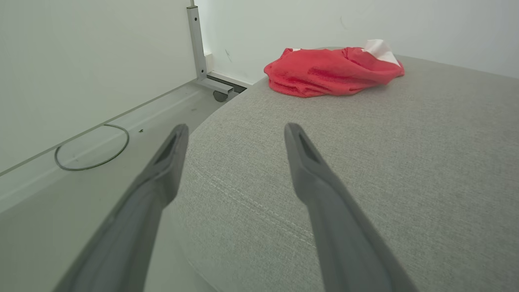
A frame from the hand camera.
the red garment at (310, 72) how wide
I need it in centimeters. Around 6.4 centimeters.
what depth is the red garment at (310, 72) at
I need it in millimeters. Around 349 millimeters.
